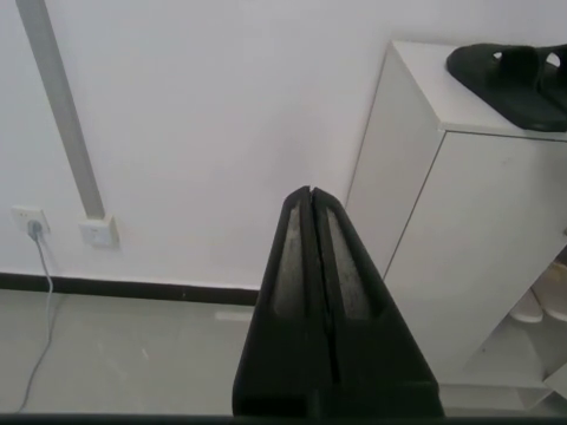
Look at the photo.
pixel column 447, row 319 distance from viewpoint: 54 cm
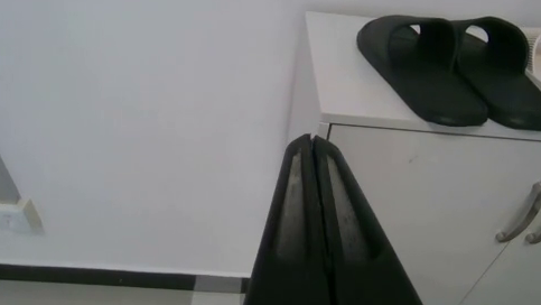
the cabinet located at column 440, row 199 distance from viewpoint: 30 cm
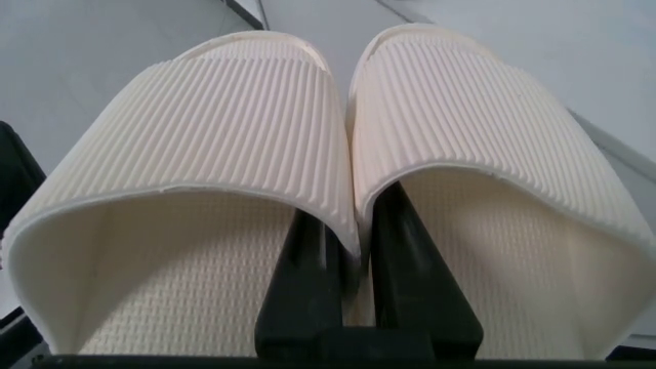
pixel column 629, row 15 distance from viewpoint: 28 cm
